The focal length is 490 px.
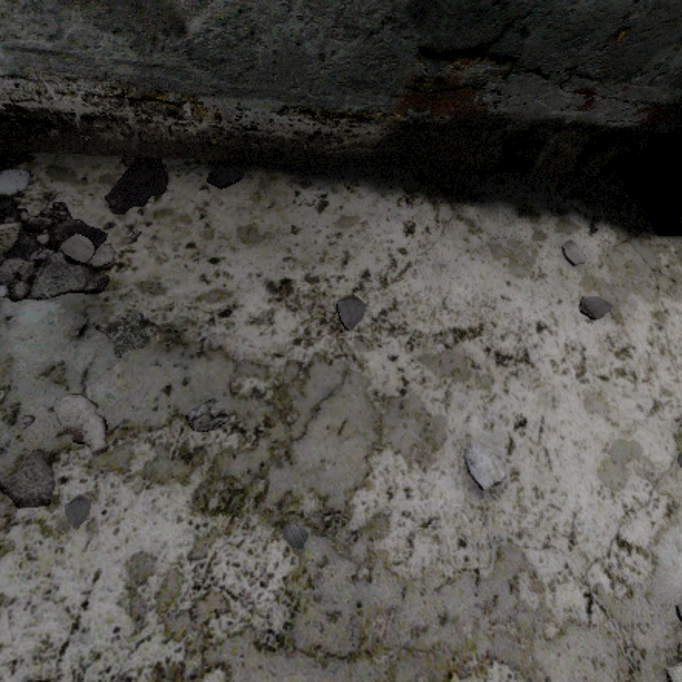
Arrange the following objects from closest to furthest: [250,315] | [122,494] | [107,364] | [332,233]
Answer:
[122,494], [107,364], [250,315], [332,233]

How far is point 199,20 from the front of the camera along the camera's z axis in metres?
2.07

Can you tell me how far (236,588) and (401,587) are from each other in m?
0.64

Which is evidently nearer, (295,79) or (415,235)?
(295,79)

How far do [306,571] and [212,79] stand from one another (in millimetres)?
2267

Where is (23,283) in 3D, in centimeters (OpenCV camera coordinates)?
(-149, -28, 234)

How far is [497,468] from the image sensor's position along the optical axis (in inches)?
89.3

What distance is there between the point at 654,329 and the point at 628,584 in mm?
1361

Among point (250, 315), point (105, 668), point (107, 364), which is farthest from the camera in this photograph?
point (250, 315)

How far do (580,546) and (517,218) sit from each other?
1817 mm

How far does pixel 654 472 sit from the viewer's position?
2.41m

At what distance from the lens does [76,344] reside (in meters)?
2.27

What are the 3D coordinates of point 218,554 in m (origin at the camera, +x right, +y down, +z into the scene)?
(-0.47, 0.81, 2.01)

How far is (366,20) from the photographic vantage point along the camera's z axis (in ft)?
6.97

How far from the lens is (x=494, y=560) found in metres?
2.14

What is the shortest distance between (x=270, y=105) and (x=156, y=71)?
0.57 m

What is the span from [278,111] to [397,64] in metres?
0.67

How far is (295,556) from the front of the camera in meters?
2.05

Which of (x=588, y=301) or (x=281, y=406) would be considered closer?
(x=281, y=406)

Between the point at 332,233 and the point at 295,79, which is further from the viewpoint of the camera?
the point at 332,233

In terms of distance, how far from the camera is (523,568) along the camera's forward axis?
2147 millimetres

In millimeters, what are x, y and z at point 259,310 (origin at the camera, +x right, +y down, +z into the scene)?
(-401, -161, 2468)

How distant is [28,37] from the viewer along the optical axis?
82.0 inches
